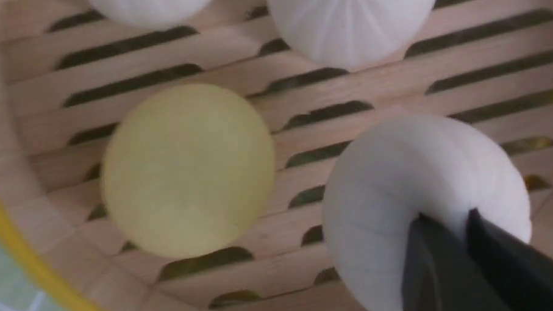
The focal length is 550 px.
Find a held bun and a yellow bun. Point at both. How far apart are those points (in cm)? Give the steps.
Held bun: pixel (407, 184), depth ≈ 11.3 cm
Yellow bun: pixel (188, 168), depth ≈ 16.8 cm
Offset in the image plane ≈ 4.9 cm
Depth offset = 16.8 − 11.3 = 5.5 cm
Distance = √(offset in the image plane² + depth offset²) = √(4.9² + 5.5²) = 7.4 cm
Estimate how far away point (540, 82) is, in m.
0.19
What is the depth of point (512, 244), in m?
0.10
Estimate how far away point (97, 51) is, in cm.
20.7
